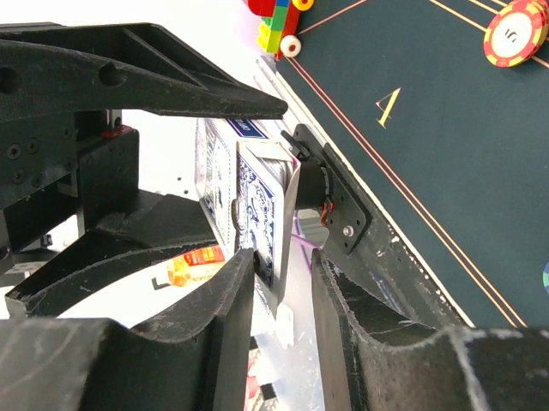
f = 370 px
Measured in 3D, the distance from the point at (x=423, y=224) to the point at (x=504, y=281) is 0.090 m.
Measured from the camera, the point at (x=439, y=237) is 0.338 m away.
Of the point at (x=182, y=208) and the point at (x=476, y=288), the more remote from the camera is the point at (x=476, y=288).
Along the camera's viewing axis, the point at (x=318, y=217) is 0.521 m out.
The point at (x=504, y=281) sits 0.282 m from the camera.
